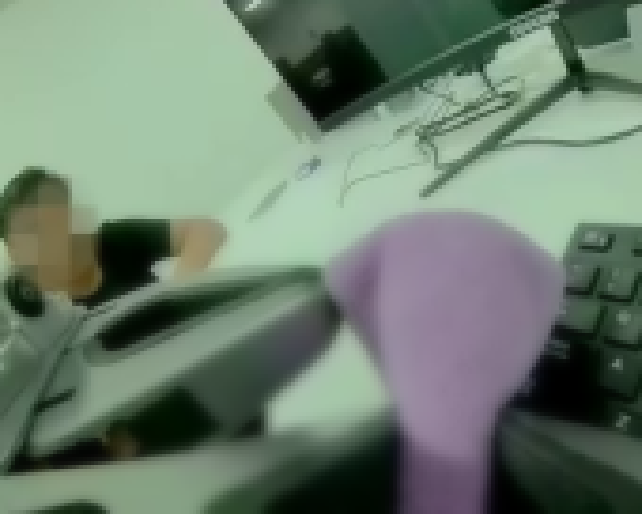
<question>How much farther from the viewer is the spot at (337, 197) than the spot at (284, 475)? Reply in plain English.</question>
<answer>By about 53.4 cm.</answer>
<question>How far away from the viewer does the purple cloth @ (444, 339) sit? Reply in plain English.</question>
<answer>9.6 cm, roughly.</answer>
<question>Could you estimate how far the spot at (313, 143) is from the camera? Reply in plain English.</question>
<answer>About 126.7 cm from the camera.</answer>
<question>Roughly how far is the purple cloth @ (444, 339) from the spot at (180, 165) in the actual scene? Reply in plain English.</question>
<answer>~249.6 cm</answer>
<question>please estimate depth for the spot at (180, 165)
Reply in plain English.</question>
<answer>It's about 232.1 cm away.</answer>
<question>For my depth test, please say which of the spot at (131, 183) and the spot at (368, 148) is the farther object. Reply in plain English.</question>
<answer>The spot at (131, 183), it's more distant.</answer>
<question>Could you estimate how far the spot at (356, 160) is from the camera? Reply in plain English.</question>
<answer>Depth: 71.2 cm.</answer>
